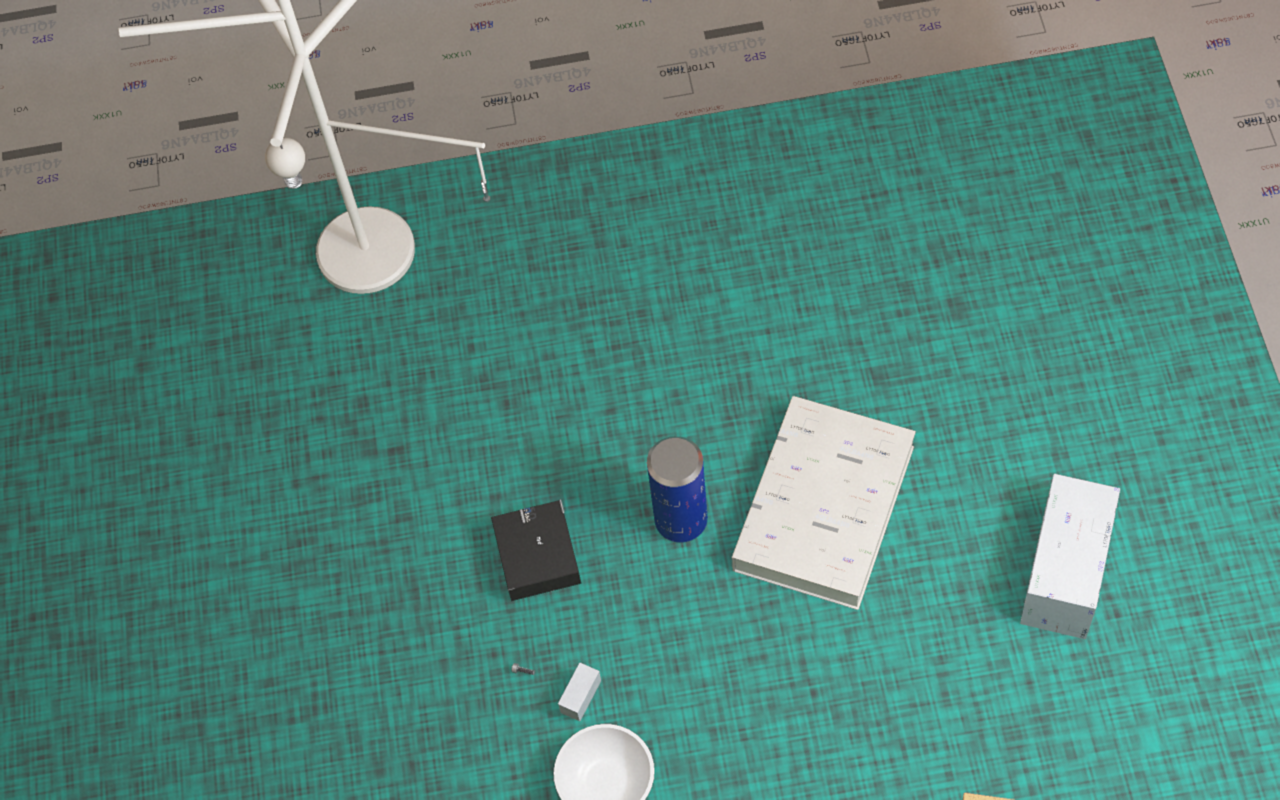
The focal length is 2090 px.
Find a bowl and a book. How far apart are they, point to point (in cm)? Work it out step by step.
Bowl: pixel (604, 765), depth ~ 196.1 cm
Book: pixel (824, 502), depth ~ 204.4 cm
Gap across the image ~ 32.3 cm
Depth gap = 204.4 - 196.1 = 8.3 cm
Distance = sqrt(gap across the image**2 + depth gap**2) = sqrt(32.3**2 + 8.3**2) = 33.3 cm
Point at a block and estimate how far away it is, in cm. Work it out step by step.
Position in the image: (579, 692)
Edge pixels: (567, 715), (592, 668)
Apparent size = sqrt((592 - 567)**2 + (715 - 668)**2) = 53 px
Actual size ~ 5.0 cm
Depth = focal length * actual size / apparent size = 2090 * 5.0 / 53 = 197.2 cm
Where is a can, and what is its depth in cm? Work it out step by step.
Position in the image: (677, 489)
Edge pixels: (651, 492), (704, 486)
Apparent size = sqrt((704 - 651)**2 + (492 - 486)**2) = 53 px
Actual size ~ 5.0 cm
Depth = focal length * actual size / apparent size = 2090 * 5.0 / 53 = 197.2 cm
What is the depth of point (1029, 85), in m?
2.307
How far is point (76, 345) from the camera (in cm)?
222.3
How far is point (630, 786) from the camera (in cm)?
194.9
